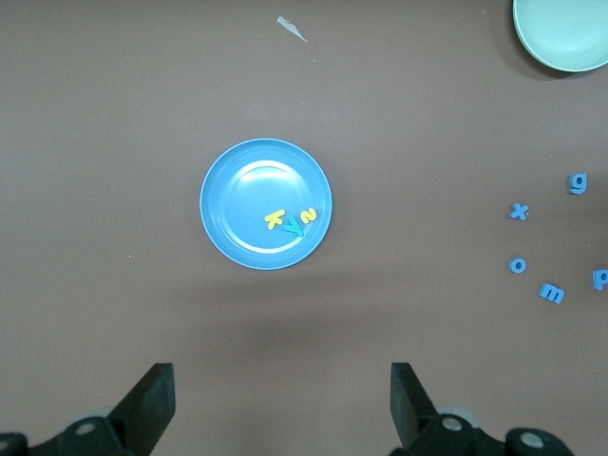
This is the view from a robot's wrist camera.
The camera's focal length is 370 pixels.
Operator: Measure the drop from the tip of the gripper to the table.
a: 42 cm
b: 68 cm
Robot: a
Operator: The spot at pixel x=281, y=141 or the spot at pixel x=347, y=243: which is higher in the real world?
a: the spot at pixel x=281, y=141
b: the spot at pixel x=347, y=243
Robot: a
